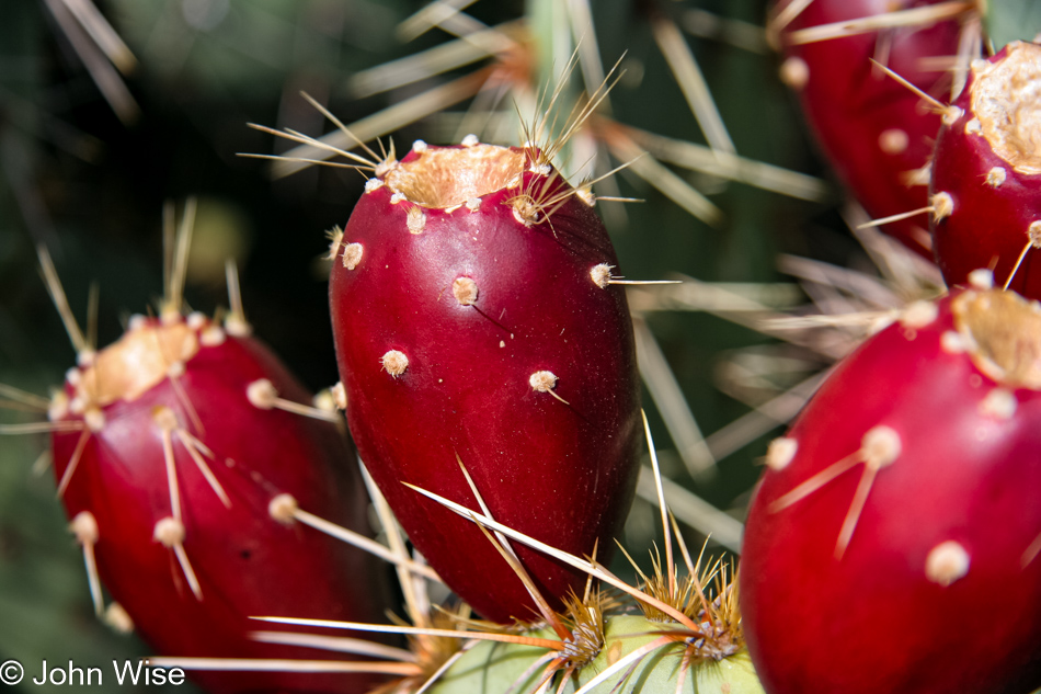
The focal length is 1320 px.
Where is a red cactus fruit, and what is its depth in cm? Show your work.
Pixel: (488, 363)
Edges: (445, 149), (534, 613)
Size in pixels = sqrt((534 - 445)^2 + (613 - 149)^2) = 472 px
True size: about 6.3 cm
Depth = focal length * true size / size in pixels = 1320 * 6.3 / 472 = 17.6 cm
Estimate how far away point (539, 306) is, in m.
0.172
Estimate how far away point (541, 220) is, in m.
0.172
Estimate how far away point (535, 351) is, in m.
0.173
